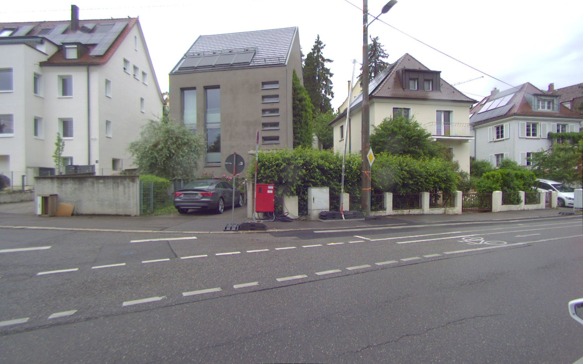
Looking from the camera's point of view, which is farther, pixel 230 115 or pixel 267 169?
pixel 230 115

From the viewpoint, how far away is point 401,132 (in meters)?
18.5

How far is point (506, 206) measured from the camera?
1780 centimetres

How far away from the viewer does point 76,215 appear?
34.9 ft

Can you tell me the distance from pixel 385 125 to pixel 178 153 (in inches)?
501

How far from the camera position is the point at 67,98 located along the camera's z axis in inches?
862

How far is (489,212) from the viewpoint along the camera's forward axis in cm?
1566

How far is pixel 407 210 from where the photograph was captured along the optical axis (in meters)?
14.1

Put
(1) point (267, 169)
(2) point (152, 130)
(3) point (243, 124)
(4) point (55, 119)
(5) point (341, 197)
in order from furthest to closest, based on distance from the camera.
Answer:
(4) point (55, 119) → (3) point (243, 124) → (2) point (152, 130) → (5) point (341, 197) → (1) point (267, 169)

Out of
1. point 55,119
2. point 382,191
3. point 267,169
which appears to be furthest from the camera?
point 55,119

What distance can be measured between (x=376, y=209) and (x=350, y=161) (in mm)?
2398

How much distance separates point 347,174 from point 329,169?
0.97m

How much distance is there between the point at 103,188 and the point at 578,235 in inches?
638

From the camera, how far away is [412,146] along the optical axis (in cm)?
1801

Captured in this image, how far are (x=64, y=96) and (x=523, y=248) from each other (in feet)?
90.8

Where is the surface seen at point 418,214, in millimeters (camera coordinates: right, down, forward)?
(5636, 1319, 13507)

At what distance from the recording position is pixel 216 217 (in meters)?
10.9

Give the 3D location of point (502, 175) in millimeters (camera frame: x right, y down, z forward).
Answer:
(12777, -538, 18328)

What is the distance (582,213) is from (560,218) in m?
4.07

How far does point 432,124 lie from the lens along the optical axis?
24572mm

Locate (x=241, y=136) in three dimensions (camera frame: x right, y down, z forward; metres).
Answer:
(-3.27, -2.85, 18.74)

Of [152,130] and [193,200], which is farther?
[152,130]

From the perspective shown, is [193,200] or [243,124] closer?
[193,200]
